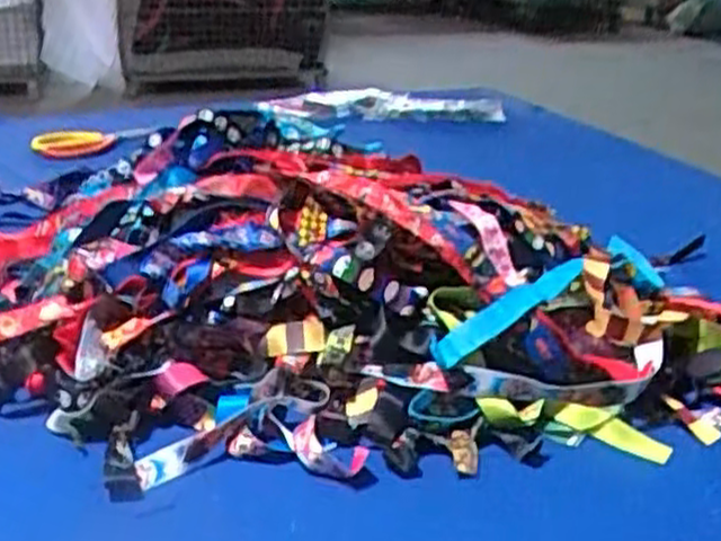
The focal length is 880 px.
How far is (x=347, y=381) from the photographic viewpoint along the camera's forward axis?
2.077ft

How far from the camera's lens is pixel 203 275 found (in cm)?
64.0

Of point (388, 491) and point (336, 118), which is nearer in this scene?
point (388, 491)

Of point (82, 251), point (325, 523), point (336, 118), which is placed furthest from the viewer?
point (336, 118)

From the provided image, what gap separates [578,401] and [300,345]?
203mm

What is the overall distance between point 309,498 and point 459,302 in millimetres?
185

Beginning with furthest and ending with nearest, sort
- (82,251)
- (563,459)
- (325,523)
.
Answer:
(82,251), (563,459), (325,523)

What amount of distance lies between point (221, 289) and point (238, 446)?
0.398 ft

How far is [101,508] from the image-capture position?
542 mm

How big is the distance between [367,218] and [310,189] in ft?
0.164

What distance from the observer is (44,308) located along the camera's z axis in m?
0.656

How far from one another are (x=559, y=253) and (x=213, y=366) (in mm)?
291

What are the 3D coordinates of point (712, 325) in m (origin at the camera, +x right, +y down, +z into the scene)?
(0.283, 0.044, 0.722)

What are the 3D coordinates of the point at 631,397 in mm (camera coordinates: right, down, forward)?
(193, 90, 636)

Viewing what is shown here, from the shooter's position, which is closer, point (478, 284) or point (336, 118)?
point (478, 284)

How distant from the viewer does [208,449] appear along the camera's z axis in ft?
1.911

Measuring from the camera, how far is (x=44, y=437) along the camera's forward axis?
23.76 inches

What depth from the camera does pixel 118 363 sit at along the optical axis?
62.4cm

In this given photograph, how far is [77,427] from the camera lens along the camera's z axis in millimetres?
599

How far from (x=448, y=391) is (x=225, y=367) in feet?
0.545

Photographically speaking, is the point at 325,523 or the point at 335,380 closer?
the point at 325,523

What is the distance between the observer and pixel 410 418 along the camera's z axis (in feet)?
2.012

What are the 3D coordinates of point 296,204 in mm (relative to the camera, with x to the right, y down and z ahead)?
(-51, -52, 699)
